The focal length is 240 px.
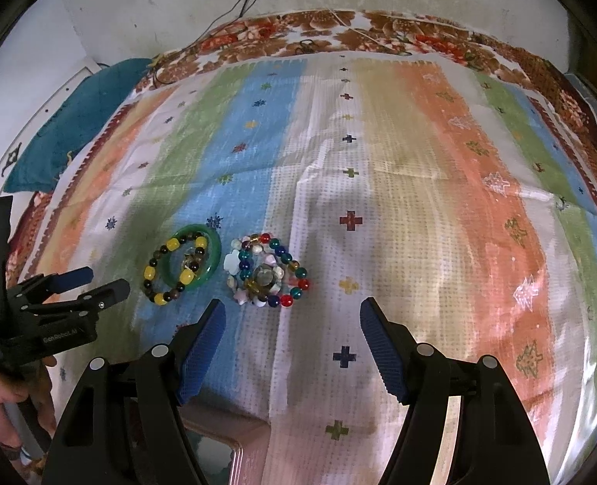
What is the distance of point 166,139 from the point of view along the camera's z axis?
341 millimetres

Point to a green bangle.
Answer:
(214, 259)

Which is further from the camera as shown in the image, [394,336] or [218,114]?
[218,114]

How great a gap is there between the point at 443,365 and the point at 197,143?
0.374m

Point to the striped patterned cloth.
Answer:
[414,186]

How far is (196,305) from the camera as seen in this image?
198mm

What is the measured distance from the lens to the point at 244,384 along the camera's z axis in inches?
6.26

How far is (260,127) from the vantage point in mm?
302

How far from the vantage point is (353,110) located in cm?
29.0

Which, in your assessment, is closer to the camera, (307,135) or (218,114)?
(307,135)

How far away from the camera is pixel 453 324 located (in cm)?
15.4

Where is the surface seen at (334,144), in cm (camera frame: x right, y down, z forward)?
(4.2, -11.4, 25.9)

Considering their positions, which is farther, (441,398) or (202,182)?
(202,182)

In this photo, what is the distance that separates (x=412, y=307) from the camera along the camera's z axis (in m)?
0.167

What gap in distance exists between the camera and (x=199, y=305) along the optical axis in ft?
0.650

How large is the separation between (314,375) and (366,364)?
38mm

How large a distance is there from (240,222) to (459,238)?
0.696ft

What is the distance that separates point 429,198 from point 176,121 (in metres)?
0.429

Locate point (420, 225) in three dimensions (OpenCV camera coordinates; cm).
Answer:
(11.0, -1.6, 19.5)
